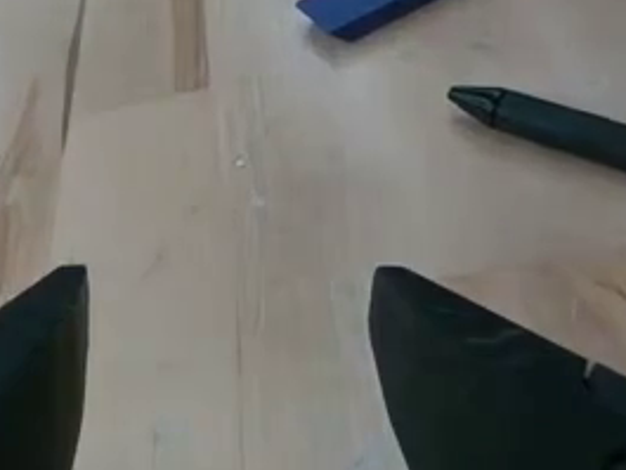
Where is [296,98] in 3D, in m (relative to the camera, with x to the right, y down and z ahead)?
(-0.005, -0.038, 0.213)

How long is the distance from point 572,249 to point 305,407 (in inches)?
2.54

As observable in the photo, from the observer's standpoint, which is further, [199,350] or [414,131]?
[414,131]

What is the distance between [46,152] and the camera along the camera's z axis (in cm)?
21.3

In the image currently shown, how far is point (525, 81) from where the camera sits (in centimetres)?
20.5

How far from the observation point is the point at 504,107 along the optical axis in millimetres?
190

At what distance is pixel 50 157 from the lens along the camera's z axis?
0.211 metres

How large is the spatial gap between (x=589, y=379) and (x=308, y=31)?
0.566 ft

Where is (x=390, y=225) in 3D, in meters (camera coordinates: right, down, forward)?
(0.017, -0.002, 0.180)

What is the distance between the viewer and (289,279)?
0.174 metres

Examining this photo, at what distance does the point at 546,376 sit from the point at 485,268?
0.093 meters

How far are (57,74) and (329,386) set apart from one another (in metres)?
0.143

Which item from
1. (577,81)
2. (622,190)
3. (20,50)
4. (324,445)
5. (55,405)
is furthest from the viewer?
(20,50)

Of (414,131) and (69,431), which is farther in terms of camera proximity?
(414,131)

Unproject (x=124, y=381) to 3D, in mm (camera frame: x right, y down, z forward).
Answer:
(-40, 31, 162)

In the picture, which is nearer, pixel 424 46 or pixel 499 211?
pixel 499 211

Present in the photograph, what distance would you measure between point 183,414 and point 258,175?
66 mm

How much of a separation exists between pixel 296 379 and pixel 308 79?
94 millimetres

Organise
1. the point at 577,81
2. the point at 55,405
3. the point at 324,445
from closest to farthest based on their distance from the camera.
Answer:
the point at 55,405 < the point at 324,445 < the point at 577,81

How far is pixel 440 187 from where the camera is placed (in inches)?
7.31

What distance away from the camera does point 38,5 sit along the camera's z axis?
0.268 m

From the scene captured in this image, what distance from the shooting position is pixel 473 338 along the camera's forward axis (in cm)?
8.7

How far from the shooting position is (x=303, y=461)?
0.483ft
